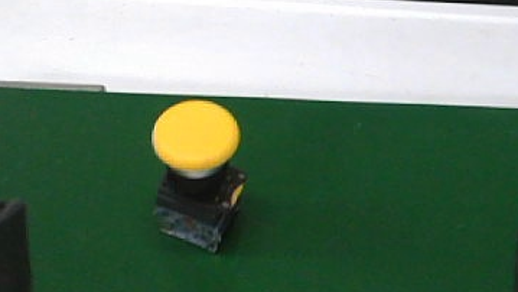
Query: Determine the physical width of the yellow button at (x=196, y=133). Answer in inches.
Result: 1.4 in
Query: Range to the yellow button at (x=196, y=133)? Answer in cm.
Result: 30.4 cm from the camera.
